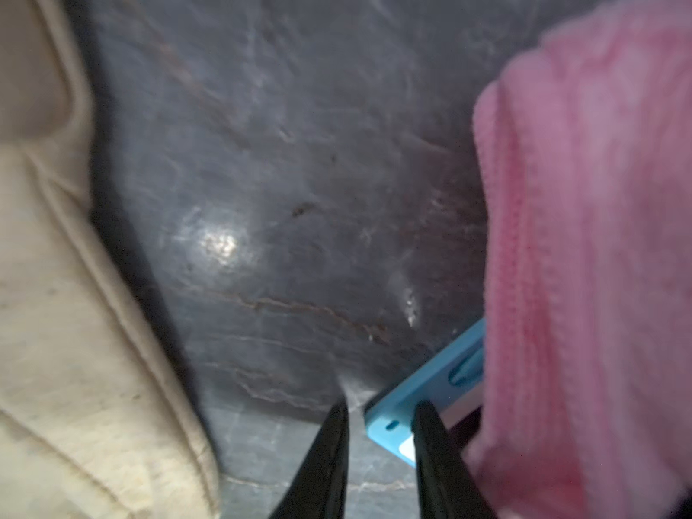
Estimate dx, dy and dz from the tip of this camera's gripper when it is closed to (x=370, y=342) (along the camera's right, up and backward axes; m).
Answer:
(-0.002, 0.026, 0.008)

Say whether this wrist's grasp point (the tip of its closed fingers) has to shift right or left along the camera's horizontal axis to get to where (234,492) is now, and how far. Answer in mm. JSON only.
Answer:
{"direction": "left", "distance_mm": 50}

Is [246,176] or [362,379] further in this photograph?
[362,379]

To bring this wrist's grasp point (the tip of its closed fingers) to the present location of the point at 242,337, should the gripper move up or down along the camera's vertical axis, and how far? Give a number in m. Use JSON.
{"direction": "up", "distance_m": 0.029}

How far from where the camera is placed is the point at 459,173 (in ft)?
0.23

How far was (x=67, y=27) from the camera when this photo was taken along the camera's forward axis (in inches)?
2.09

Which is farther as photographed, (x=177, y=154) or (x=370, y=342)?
(x=370, y=342)

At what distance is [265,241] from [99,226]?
0.04 metres

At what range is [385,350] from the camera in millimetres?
90

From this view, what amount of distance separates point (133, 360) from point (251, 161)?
0.176ft

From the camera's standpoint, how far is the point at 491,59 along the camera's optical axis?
59 mm

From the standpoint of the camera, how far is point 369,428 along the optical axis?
0.10 meters

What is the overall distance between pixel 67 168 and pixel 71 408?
0.06 metres

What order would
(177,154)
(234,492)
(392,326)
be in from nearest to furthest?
(177,154) < (392,326) < (234,492)

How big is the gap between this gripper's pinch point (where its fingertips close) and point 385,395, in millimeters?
8

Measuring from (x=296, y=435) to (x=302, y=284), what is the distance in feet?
0.18

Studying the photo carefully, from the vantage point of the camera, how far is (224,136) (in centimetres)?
6.3

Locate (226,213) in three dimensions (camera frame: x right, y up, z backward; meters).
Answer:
(-0.027, 0.010, -0.070)

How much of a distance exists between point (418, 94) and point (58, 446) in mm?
122

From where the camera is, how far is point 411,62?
5.9cm

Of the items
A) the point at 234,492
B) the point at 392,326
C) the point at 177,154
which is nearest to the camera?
the point at 177,154

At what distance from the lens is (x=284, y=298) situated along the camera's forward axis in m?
0.08

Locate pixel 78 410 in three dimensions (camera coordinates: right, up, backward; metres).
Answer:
(-0.066, -0.035, -0.079)

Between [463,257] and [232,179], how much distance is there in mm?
61

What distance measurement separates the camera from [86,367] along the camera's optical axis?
0.245ft

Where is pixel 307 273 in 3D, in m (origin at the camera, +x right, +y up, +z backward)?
(-0.010, -0.003, -0.077)

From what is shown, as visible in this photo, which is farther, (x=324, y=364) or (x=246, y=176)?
(x=324, y=364)
